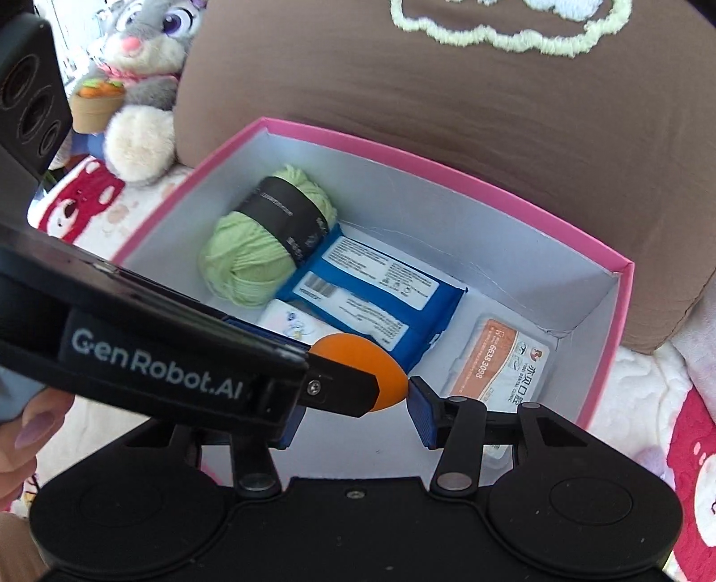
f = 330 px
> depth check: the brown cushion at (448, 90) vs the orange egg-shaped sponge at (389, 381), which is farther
The brown cushion.
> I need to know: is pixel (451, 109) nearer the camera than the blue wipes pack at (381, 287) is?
Yes.
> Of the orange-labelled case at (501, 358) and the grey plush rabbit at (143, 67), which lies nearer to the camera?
The orange-labelled case.
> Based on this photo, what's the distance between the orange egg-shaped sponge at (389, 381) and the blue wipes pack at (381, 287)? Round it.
About 12 centimetres.
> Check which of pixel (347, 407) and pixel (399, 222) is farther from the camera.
Pixel (399, 222).
